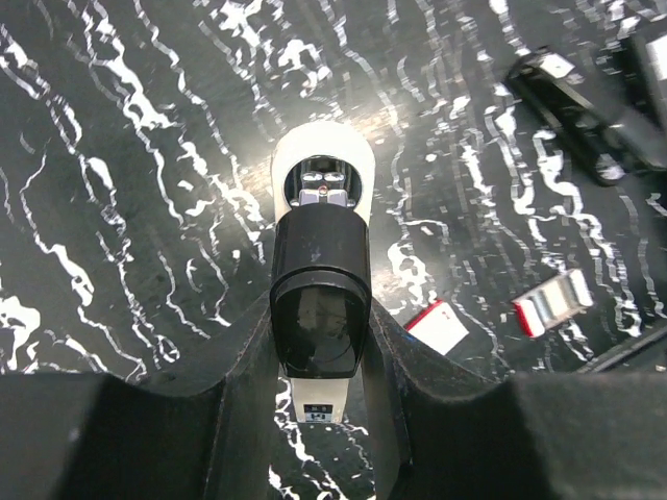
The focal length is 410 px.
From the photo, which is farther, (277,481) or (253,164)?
(253,164)

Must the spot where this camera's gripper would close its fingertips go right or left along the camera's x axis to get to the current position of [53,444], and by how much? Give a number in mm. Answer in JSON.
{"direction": "left", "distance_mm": 19}

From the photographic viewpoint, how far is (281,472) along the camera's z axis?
2.81 inches

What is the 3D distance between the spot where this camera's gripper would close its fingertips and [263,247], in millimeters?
202

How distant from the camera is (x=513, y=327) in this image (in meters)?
0.389

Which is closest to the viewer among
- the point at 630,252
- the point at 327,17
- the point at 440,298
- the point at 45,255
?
the point at 45,255

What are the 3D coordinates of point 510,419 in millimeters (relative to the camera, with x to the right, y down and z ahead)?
(15, 13, 32)

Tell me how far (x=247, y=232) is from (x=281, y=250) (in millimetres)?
227

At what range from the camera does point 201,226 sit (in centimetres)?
33.3

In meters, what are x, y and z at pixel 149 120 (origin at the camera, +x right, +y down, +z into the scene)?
(-0.139, -0.105, 0.320)

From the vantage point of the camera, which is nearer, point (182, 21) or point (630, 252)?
point (182, 21)

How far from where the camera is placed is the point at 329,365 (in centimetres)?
11.9

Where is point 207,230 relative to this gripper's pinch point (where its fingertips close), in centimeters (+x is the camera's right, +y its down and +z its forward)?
(-9.5, -3.7, 18.5)

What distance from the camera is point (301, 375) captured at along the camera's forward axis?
0.120 meters

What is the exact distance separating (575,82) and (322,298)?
13.41 inches

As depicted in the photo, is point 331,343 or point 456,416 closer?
point 456,416

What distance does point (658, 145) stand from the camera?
33.1 cm

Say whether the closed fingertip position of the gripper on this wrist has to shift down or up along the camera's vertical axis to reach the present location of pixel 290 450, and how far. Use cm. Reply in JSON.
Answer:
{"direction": "down", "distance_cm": 2.3}

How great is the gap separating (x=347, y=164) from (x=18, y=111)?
0.300m

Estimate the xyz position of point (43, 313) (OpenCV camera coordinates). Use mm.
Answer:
(-222, 47, 317)

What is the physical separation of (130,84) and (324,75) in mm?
154

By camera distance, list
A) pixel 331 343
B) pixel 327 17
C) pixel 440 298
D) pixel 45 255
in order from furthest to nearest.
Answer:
1. pixel 440 298
2. pixel 327 17
3. pixel 45 255
4. pixel 331 343

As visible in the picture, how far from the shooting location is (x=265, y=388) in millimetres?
65

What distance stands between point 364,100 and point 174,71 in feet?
0.510

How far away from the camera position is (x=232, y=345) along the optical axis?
94 mm

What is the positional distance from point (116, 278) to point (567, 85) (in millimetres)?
402

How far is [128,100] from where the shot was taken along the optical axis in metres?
0.316
